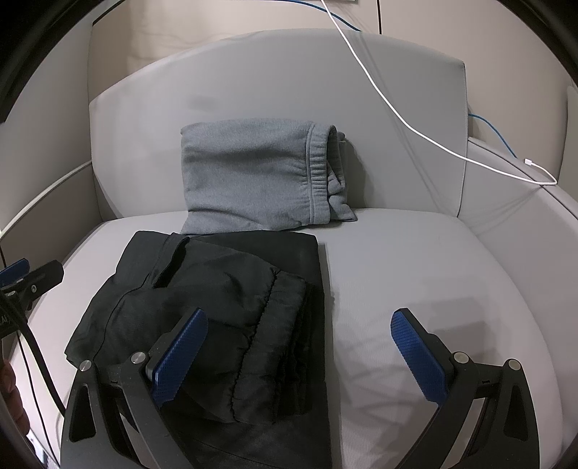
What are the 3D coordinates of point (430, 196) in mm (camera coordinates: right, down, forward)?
(306, -116, 444)

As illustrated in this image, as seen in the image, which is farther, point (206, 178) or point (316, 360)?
point (206, 178)

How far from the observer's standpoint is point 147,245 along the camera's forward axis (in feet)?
0.93

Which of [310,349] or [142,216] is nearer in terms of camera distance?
[310,349]

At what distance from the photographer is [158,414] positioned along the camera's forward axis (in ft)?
0.12

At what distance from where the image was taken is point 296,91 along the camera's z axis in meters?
0.36

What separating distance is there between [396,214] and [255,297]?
34.2 centimetres

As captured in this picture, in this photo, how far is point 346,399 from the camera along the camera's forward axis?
0.17 metres

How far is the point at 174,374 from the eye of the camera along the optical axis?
0.210 ft

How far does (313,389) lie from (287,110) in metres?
0.45

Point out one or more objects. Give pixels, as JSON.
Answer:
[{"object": "white charging cable", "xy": [410, 128]}]

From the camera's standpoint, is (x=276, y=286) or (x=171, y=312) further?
(x=276, y=286)

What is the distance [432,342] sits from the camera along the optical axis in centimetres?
7.1

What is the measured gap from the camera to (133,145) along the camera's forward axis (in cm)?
41.2

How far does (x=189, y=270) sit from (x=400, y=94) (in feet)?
1.64

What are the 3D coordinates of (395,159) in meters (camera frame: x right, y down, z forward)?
(0.207, -0.185, 0.415)

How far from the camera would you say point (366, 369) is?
188 mm

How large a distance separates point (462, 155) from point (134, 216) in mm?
841
